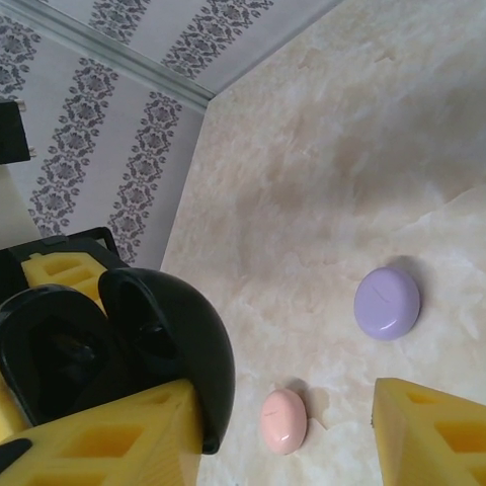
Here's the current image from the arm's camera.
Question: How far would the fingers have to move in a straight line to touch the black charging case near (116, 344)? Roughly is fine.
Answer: about 4 cm

